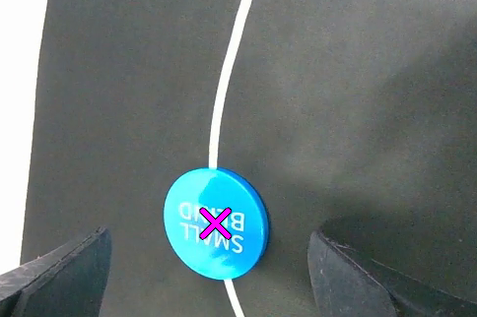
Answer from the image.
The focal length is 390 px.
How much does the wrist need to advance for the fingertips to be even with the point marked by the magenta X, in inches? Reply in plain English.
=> About 0.6 inches.
